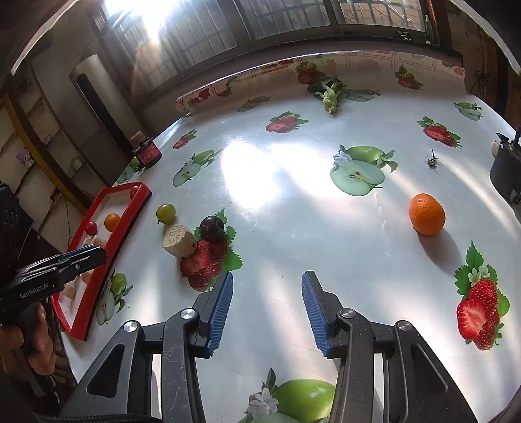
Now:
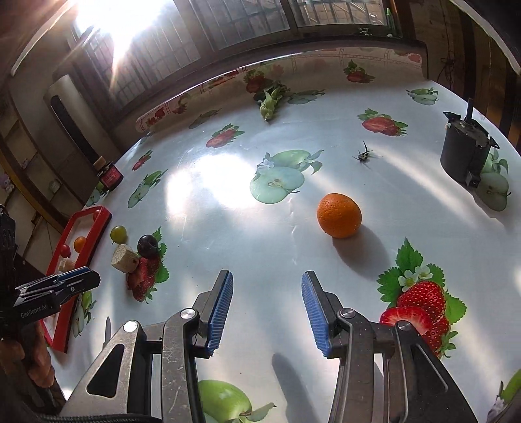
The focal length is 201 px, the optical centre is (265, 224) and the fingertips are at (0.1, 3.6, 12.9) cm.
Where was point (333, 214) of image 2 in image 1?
[429, 212]
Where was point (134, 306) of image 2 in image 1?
[190, 296]
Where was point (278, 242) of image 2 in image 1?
[370, 235]
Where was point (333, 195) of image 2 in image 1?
[425, 195]
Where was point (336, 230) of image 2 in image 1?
[429, 227]
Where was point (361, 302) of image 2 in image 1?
[442, 294]
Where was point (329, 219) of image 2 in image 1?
[425, 216]
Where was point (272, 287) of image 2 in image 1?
[369, 279]
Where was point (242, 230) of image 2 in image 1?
[331, 219]
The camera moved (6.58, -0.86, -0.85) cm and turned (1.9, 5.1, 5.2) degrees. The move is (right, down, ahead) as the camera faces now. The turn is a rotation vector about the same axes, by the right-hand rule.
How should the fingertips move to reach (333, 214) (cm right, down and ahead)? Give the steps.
Match in image 1: (429, 212)
Lens distortion: too large to triangulate
Estimated depth ≈ 13.9 cm
Right of the camera ≈ 4.9 cm
Down from the camera ≈ -0.7 cm
Offset = (right, down, depth) − fingertips = (4.9, -0.7, 13.9) − (0.1, 3.6, 12.9) = (4.8, -4.3, 1.0) cm
Would the fingertips close on that exact spot? no
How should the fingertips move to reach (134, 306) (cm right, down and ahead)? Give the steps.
Match in image 1: (190, 296)
Lens distortion: too large to triangulate
Estimated depth ≈ 17.3 cm
Right of the camera ≈ -14.5 cm
Down from the camera ≈ 9.1 cm
Offset = (right, down, depth) − fingertips = (-14.5, 9.1, 17.3) − (0.1, 3.6, 12.9) = (-14.6, 5.5, 4.4) cm
Would the fingertips close on that exact spot? no
